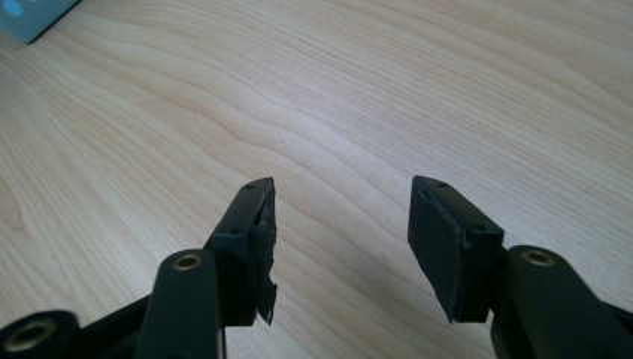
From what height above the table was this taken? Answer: The camera is at 14.2 cm.
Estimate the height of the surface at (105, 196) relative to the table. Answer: It's 0.0 cm up.
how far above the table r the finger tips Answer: The tips are 3.6 cm up.
